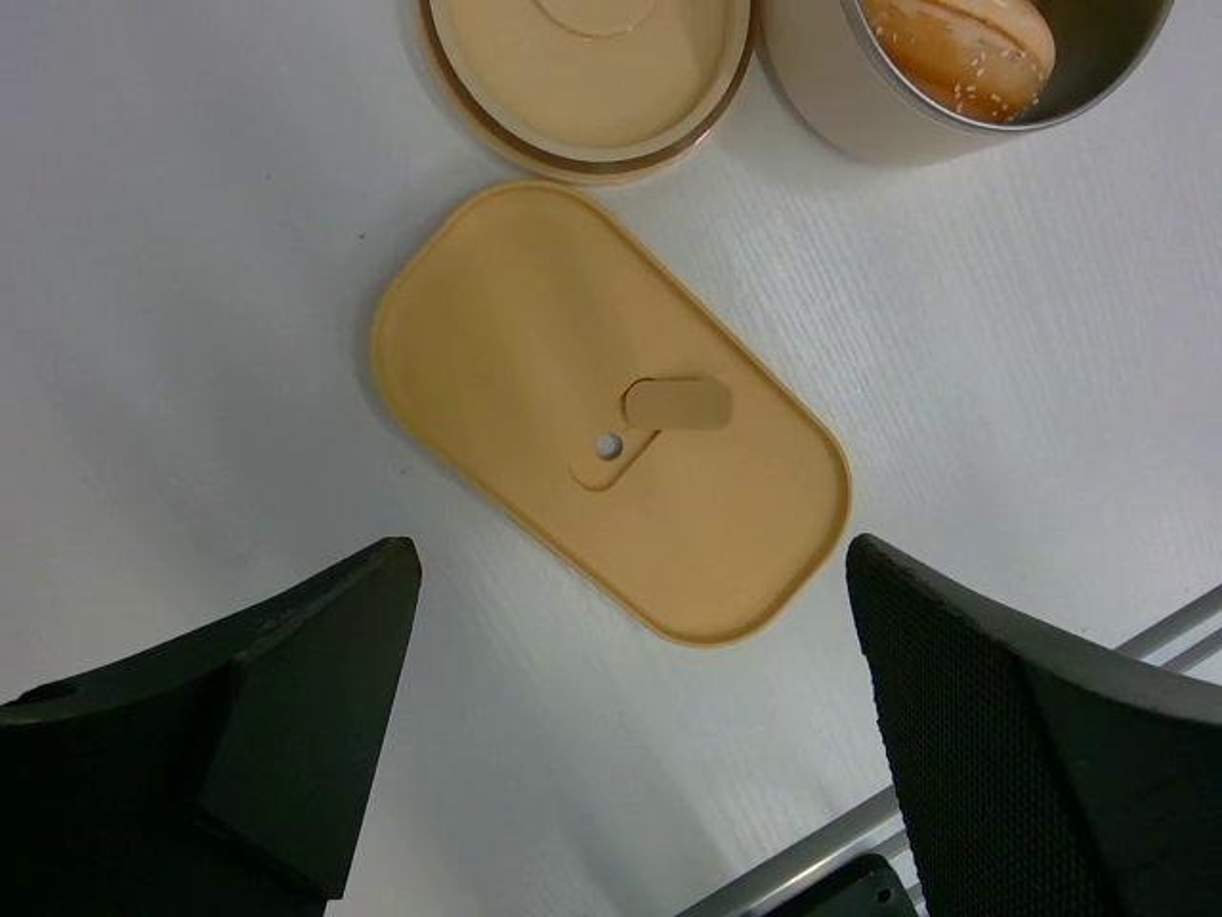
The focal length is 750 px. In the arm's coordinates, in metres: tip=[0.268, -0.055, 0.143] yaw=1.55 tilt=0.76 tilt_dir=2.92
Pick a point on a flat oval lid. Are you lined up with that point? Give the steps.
Flat oval lid: pixel (611, 409)
Where the gripper would land if lowered straight down: (565, 470)
Gap right in the image ≈ 0.017 m
Gap up in the image ≈ 0.021 m
Image right, in the arm's axes = (cos(yaw), sin(yaw)) = (cos(1.55), sin(1.55)) = (0.021, 1.000)
Image up, in the arm's axes = (-sin(yaw), cos(yaw)) = (-1.000, 0.021)
Move = gap right × image right + gap up × image up = 0.017 × (0.021, 1.000) + 0.021 × (-1.000, 0.021) = (-0.021, 0.017) m
New position = tip + move = (0.268, -0.055) + (-0.021, 0.017) = (0.247, -0.038) m
Length of the move = √((-0.021)² + 0.017²) = 0.027 m
Lined up (within 0.02 m)? 0.027 ≥ 0.02, so no
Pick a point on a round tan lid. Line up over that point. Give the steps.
Round tan lid: pixel (583, 79)
Where the gripper would land if lowered straight down: (565, 470)
Gap right in the image ≈ 0.006 m
Gap up in the image ≈ 0.132 m
Image right, in the arm's axes = (cos(yaw), sin(yaw)) = (cos(1.55), sin(1.55)) = (0.021, 1.000)
Image up, in the arm's axes = (-sin(yaw), cos(yaw)) = (-1.000, 0.021)
Move = gap right × image right + gap up × image up = 0.006 × (0.021, 1.000) + 0.132 × (-1.000, 0.021) = (-0.132, 0.009) m
New position = tip + move = (0.268, -0.055) + (-0.132, 0.009) = (0.136, -0.046) m
Length of the move = √((-0.132)² + 0.009²) = 0.132 m
Lined up already (within 0.02 m)? 0.132 ≥ 0.02, so no
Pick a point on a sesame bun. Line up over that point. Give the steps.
Sesame bun: pixel (955, 46)
Where the gripper would land if lowered straight down: (565, 470)
Gap right in the image ≈ 0.112 m
Gap up in the image ≈ 0.131 m
Image right, in the arm's axes = (cos(yaw), sin(yaw)) = (cos(1.55), sin(1.55)) = (0.021, 1.000)
Image up, in the arm's axes = (-sin(yaw), cos(yaw)) = (-1.000, 0.021)
Move = gap right × image right + gap up × image up = 0.112 × (0.021, 1.000) + 0.131 × (-1.000, 0.021) = (-0.129, 0.115) m
New position = tip + move = (0.268, -0.055) + (-0.129, 0.115) = (0.139, 0.060) m
Length of the move = √((-0.129)² + 0.115²) = 0.173 m
Lined up already (within 0.02 m)? 0.173 ≥ 0.02, so no
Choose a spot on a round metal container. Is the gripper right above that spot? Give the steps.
Round metal container: pixel (821, 98)
Where the gripper would land if lowered straight down: (565, 470)
Gap right in the image ≈ 0.085 m
Gap up in the image ≈ 0.126 m
Image right, in the arm's axes = (cos(yaw), sin(yaw)) = (cos(1.55), sin(1.55)) = (0.021, 1.000)
Image up, in the arm's axes = (-sin(yaw), cos(yaw)) = (-1.000, 0.021)
Move = gap right × image right + gap up × image up = 0.085 × (0.021, 1.000) + 0.126 × (-1.000, 0.021) = (-0.124, 0.088) m
New position = tip + move = (0.268, -0.055) + (-0.124, 0.088) = (0.144, 0.033) m
Length of the move = √((-0.124)² + 0.088²) = 0.152 m
Lined up (within 0.02 m)? 0.152 ≥ 0.02, so no
